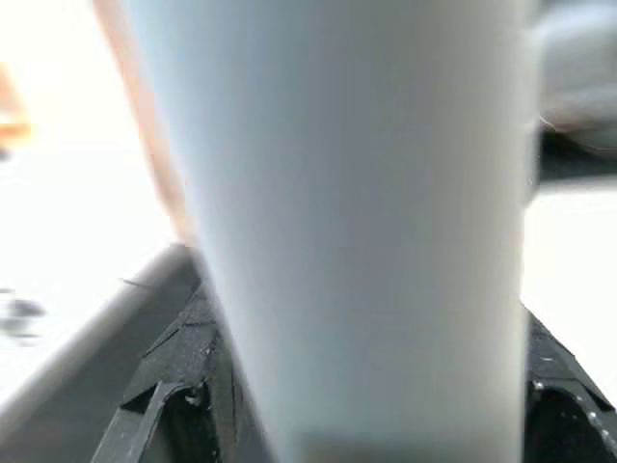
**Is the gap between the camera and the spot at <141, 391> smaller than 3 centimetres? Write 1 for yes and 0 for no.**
0

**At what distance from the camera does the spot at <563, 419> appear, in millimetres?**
61 millimetres

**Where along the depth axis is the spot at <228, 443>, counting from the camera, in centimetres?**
6.8 centimetres

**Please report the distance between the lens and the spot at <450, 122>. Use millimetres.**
41 millimetres

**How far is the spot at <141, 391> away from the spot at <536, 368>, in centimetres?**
6.4 centimetres

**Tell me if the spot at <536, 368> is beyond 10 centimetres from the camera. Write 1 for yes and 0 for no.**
0

